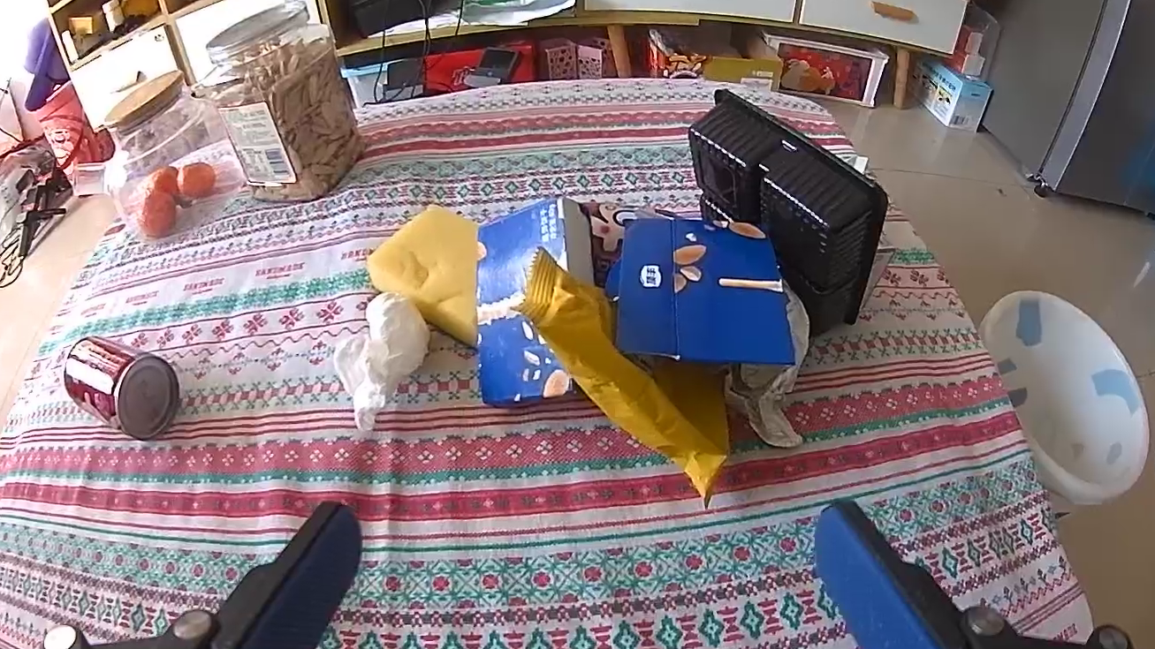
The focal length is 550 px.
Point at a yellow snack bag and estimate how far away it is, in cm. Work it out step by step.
Pixel: (676, 410)
Endpoints: (528, 278), (727, 449)
Size in the image = √((727 − 528)² + (449 − 278)²) = 262 px
Actual size ≈ 10.8 cm
Depth = focal length × actual size ÷ size in the image = 550 × 10.8 ÷ 262 = 22.7 cm
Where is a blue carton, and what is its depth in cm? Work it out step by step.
Pixel: (700, 286)
Endpoints: (617, 288), (784, 293)
Size in the image = √((784 − 617)² + (293 − 288)²) = 167 px
Actual size ≈ 7.1 cm
Depth = focal length × actual size ÷ size in the image = 550 × 7.1 ÷ 167 = 23.4 cm
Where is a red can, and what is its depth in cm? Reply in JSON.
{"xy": [146, 398], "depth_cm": 23.7}
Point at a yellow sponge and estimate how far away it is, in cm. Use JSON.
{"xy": [425, 262], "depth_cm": 29.2}
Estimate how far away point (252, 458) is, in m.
0.242
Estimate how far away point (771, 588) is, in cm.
20.6
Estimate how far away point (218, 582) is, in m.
0.199
